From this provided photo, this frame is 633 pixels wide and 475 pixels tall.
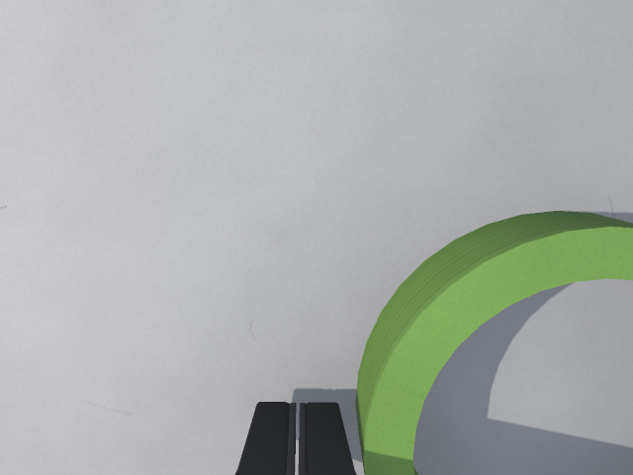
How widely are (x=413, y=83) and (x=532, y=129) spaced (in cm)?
3.0

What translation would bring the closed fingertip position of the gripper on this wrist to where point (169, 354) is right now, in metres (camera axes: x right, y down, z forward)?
(-0.032, -0.016, 0.006)

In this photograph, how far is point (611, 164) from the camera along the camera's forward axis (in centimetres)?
12.7

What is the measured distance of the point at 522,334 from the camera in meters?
0.134

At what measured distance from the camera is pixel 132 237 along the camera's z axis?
0.130 m

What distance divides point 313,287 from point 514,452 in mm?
68

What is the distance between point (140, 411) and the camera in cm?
13.8

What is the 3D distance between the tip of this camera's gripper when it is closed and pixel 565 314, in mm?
71

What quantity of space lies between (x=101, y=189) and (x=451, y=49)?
0.287 feet

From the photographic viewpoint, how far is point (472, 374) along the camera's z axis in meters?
0.136

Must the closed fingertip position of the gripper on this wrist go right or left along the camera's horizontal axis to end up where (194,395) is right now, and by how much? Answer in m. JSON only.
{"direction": "left", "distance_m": 0.026}

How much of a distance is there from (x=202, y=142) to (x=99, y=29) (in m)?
0.034

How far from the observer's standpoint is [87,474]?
0.141m

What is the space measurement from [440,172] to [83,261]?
3.48 inches

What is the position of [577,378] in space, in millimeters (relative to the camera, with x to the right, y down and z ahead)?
(66, 36, 136)

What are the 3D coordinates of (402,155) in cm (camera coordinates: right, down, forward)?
(2.0, -1.9, 12.7)

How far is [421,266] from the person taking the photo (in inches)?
5.09

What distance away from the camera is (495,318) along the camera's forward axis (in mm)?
134

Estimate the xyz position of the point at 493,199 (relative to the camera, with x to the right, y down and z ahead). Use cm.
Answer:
(4.2, -0.9, 12.8)

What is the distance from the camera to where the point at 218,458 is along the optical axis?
0.461 feet

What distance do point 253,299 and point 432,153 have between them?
55 mm
